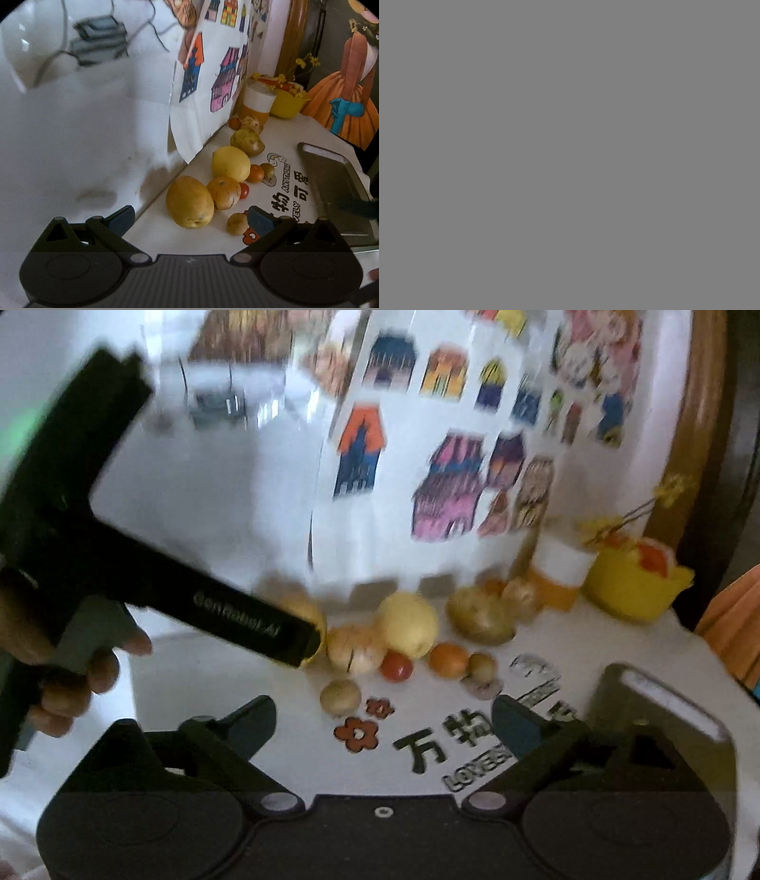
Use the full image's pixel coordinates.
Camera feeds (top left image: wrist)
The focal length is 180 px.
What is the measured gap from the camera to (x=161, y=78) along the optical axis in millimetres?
140

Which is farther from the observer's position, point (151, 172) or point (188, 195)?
point (151, 172)

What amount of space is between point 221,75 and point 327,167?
1.146ft

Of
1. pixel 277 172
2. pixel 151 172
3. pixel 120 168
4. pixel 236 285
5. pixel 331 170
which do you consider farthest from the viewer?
pixel 331 170

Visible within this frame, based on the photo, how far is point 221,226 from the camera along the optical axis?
0.696 ft

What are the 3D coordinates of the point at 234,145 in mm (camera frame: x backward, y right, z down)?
(-306, 78, -33)

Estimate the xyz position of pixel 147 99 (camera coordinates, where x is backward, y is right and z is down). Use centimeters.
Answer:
(-13.9, -3.7, -5.5)

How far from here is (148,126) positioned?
0.16 m

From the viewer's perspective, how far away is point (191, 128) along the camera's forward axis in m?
0.22

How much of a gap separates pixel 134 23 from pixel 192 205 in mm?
166

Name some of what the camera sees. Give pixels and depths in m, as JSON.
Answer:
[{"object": "empty metal tray", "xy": [336, 189], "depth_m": 0.291}]

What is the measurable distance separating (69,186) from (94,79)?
0.237ft

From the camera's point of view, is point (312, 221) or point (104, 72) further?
point (312, 221)

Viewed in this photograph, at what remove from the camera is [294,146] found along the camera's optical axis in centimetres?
38.9

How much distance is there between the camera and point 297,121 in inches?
20.16

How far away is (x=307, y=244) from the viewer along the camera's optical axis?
61 millimetres

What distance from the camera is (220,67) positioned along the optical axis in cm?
22.0

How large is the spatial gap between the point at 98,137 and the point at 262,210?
12.7cm
